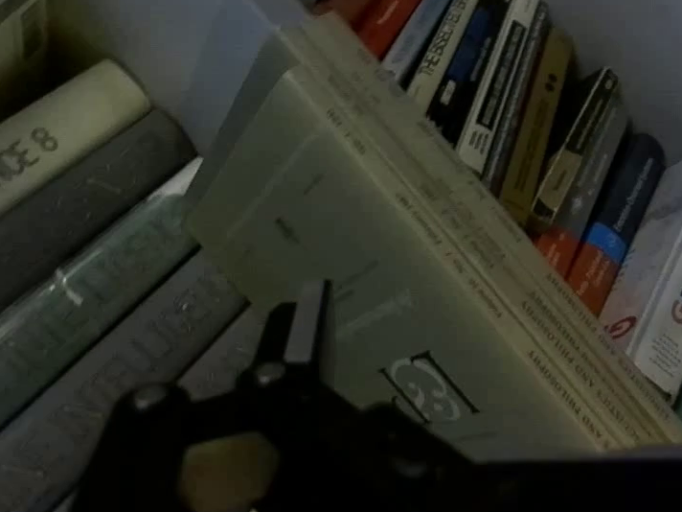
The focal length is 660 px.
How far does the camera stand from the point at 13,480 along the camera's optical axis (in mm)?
318

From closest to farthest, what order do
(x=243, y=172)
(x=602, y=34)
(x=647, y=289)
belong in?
(x=243, y=172) < (x=647, y=289) < (x=602, y=34)

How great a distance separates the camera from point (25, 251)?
352 millimetres

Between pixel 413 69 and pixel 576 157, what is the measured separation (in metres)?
0.160

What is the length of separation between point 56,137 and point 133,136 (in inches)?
1.62

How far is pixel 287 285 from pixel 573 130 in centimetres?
34.6

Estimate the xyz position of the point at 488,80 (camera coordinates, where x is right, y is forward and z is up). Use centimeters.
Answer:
(12.5, 54.1, 14.9)

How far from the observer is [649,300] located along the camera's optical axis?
0.462m

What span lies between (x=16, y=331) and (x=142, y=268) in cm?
6.7

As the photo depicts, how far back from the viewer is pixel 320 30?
26.1cm

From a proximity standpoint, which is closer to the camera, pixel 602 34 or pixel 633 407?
pixel 633 407

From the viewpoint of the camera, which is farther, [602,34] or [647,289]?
[602,34]

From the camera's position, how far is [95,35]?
40.8 centimetres

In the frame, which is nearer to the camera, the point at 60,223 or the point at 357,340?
the point at 357,340

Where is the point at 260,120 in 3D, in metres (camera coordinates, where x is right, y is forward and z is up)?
(-0.033, 0.271, 0.056)

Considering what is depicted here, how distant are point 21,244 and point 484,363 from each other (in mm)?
246

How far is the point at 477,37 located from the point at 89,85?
32.8cm

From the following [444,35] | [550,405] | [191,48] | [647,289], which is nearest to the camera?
[550,405]

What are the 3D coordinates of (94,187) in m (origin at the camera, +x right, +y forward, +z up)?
(-0.137, 0.375, 0.039)

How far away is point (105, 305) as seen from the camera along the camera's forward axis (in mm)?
357

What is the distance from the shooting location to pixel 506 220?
0.269 meters

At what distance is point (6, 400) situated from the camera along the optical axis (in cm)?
32.6

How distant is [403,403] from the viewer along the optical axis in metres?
0.319
